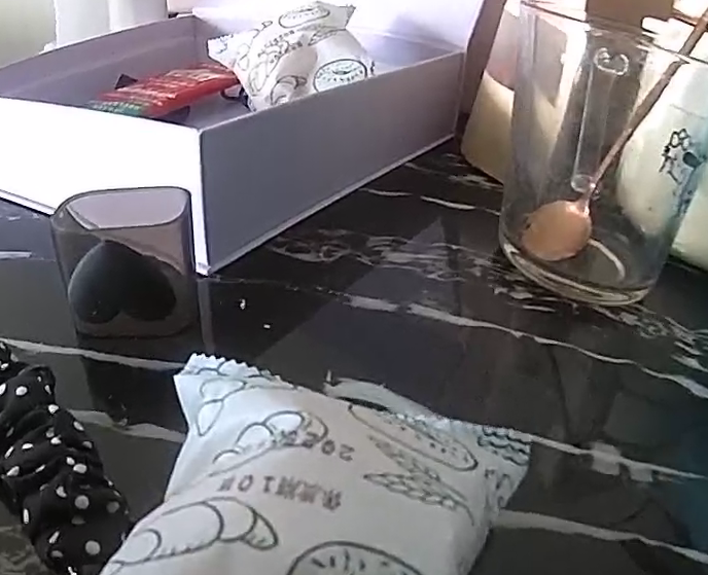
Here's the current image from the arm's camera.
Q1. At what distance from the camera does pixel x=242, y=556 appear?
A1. 84mm.

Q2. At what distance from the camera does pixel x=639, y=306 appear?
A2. 260mm.

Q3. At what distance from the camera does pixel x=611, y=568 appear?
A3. 148mm.

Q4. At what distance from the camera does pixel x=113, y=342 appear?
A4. 209mm.

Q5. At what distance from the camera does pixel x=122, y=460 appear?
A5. 165mm.

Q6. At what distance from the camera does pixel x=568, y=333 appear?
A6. 235mm.

